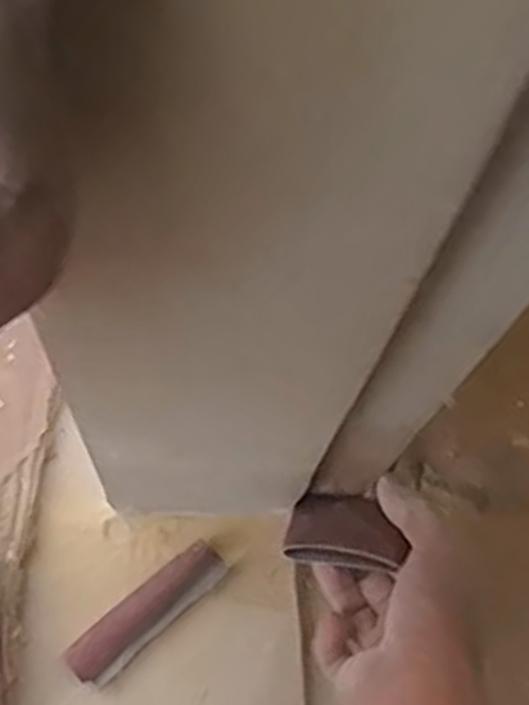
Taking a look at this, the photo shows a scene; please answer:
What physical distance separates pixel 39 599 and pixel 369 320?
1.062 ft

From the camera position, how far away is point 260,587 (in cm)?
51.6

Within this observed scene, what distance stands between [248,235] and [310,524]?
29.2 cm

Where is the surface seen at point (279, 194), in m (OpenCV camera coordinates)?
(0.002, -0.030, 0.186)

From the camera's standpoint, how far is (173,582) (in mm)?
504

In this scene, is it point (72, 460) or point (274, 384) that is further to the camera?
point (72, 460)

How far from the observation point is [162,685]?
1.639ft

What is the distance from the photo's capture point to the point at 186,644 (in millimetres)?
505

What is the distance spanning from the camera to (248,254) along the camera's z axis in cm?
21.3

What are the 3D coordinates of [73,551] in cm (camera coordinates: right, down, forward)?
(-10.7, 11.2, 51.7)

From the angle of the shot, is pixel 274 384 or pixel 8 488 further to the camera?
pixel 8 488

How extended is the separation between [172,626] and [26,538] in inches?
3.75

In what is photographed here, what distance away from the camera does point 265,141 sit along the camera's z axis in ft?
0.548

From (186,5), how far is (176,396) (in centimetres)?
20.1

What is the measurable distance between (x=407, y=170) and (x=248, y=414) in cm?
16.7

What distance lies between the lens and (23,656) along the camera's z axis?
0.496m

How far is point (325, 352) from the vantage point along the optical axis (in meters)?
0.278

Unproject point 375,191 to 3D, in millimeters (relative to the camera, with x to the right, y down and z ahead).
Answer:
(21, -31, 191)

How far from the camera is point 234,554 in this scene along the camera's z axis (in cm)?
52.4

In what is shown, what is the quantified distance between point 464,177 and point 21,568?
1.280 feet
